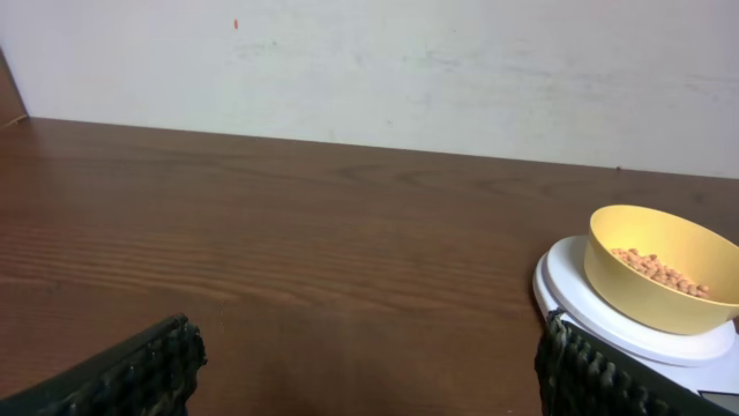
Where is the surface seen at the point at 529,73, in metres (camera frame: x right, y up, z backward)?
(0.231, 0.199, -0.549)

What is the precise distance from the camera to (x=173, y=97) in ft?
1.889

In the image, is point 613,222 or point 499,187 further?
point 499,187

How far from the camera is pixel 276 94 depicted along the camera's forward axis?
571mm

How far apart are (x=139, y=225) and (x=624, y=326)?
0.447 m

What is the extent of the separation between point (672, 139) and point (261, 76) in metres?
0.657

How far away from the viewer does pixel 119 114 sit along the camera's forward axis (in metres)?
0.592

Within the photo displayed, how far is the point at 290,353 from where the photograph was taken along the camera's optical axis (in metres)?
0.275

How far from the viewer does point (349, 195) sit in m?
0.474

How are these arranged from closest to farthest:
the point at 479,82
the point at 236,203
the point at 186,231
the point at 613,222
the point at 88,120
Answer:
1. the point at 613,222
2. the point at 186,231
3. the point at 236,203
4. the point at 479,82
5. the point at 88,120

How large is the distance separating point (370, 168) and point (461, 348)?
31.4cm

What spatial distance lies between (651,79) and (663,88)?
0.026 meters

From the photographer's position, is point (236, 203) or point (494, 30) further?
point (494, 30)

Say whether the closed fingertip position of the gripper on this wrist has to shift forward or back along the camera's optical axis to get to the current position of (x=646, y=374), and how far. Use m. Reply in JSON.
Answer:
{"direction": "back", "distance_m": 0.028}

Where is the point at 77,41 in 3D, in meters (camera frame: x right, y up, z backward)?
(-0.426, 0.242, -0.536)

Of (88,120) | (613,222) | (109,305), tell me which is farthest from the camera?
(88,120)

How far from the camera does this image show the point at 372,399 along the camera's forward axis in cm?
25.1

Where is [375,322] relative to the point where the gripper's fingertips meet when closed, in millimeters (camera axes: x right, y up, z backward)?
(4, -59, -211)

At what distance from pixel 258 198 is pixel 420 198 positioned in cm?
20.2

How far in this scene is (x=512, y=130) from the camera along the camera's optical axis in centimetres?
59.4

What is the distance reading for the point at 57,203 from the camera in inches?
15.93

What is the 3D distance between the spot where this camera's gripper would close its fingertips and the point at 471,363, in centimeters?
21.7

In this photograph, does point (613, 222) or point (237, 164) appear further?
point (237, 164)

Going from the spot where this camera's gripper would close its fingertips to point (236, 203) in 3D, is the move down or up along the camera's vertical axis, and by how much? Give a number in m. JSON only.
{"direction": "up", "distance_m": 0.039}

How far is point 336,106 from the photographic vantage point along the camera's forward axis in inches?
22.81

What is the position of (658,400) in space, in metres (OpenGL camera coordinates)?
(0.048, -0.032, -0.062)

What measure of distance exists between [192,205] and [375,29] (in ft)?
1.106
